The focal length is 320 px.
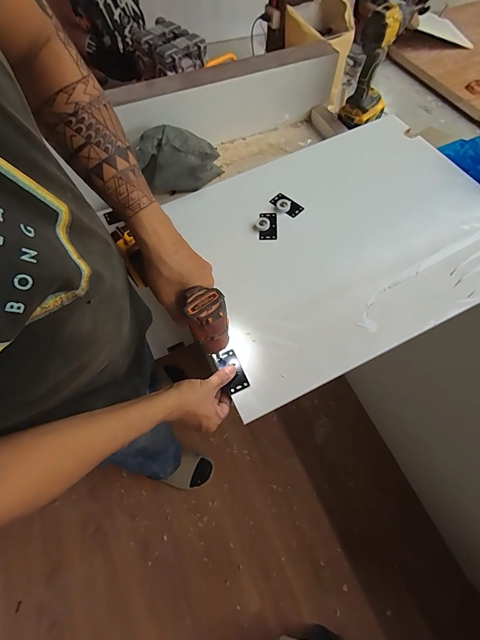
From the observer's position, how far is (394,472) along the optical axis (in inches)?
44.17

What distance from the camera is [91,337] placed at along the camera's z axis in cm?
34.5

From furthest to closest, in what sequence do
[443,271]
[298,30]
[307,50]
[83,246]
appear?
[298,30] → [307,50] → [443,271] → [83,246]

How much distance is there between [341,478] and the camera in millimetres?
1126

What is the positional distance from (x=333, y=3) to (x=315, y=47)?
4.871ft

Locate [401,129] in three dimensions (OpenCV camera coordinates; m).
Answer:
(0.409, -0.481, 0.799)

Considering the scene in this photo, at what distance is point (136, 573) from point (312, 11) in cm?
278.3

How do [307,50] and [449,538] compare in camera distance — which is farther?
[449,538]

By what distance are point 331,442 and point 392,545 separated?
347 mm

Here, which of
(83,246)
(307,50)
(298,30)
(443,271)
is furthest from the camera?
(298,30)

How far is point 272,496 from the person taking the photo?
1.112 meters

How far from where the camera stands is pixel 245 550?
1042mm

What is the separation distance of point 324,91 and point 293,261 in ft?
1.772

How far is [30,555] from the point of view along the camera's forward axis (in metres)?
1.045

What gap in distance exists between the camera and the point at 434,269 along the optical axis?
60.9cm

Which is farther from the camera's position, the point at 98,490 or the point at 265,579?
the point at 98,490

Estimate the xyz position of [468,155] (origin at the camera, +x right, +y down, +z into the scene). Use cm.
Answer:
(52.5, -37.8, 72.6)

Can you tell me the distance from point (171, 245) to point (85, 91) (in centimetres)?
17.9

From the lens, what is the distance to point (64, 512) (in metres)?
1.097

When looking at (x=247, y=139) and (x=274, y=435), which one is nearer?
(x=247, y=139)

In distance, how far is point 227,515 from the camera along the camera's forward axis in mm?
1087

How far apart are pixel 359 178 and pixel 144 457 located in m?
0.841

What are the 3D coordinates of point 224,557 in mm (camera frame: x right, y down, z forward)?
(-50, 777, 1036)
